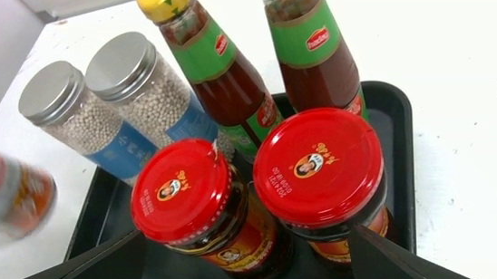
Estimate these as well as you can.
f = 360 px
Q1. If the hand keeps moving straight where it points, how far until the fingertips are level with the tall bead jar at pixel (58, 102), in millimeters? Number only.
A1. 148

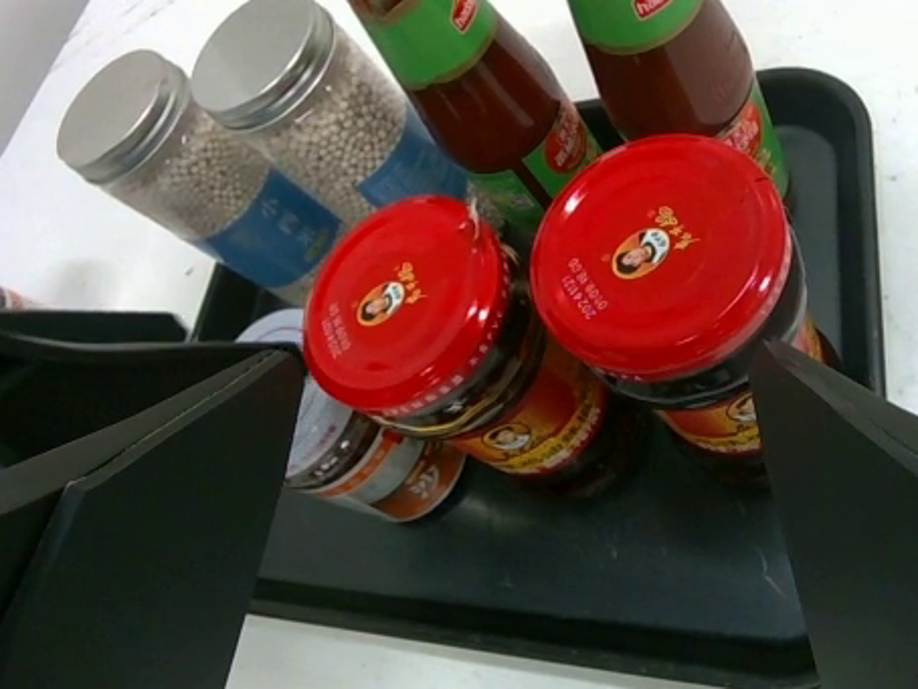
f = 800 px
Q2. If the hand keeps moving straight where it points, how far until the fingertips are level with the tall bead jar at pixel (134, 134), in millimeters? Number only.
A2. 150

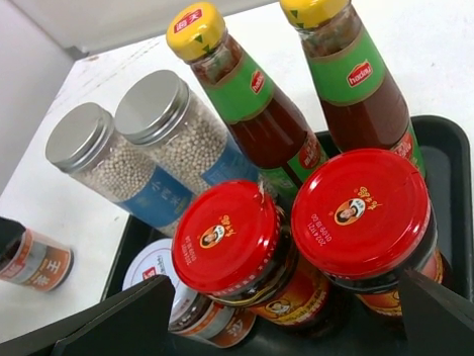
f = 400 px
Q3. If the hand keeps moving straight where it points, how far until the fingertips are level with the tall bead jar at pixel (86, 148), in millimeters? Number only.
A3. 150

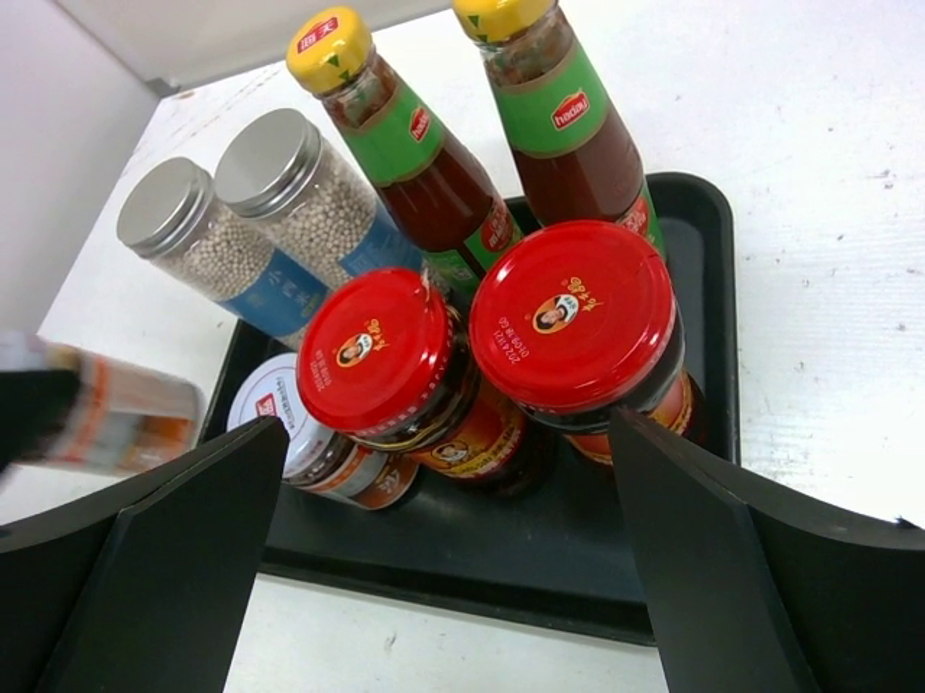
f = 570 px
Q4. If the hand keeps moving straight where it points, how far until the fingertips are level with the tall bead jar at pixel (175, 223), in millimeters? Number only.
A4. 153

